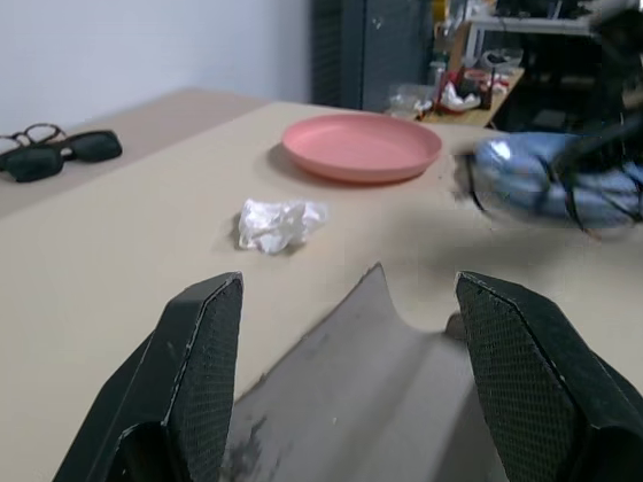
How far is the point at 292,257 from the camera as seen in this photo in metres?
0.370

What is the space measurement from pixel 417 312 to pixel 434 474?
0.117 metres

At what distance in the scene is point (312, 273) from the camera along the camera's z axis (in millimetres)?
350

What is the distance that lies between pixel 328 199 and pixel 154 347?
40.4 cm

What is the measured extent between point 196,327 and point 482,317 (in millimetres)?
56

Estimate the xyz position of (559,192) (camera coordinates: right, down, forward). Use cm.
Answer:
(21.5, -4.4, 41.5)

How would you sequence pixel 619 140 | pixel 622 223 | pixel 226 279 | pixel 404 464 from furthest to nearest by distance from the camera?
pixel 622 223, pixel 619 140, pixel 404 464, pixel 226 279

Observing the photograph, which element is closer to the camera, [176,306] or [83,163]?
[176,306]

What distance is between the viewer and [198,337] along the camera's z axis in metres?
0.070

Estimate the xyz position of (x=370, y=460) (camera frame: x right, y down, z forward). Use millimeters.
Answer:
(23, 105, 213)

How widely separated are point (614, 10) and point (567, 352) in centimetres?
31.2

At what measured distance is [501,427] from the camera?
0.081 m

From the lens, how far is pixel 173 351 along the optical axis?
66 millimetres

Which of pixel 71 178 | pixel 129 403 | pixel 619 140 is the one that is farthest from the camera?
pixel 71 178

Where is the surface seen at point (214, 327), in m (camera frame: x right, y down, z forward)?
(-0.019, 0.015, 0.079)

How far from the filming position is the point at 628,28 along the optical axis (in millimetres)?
291

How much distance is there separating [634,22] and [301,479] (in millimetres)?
331

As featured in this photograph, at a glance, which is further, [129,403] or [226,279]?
[226,279]

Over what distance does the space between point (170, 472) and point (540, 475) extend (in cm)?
5.4

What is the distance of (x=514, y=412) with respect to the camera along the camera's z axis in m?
0.075

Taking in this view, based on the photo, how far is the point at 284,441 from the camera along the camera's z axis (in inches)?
8.65

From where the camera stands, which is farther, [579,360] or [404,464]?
[404,464]

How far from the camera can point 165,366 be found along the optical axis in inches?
2.52
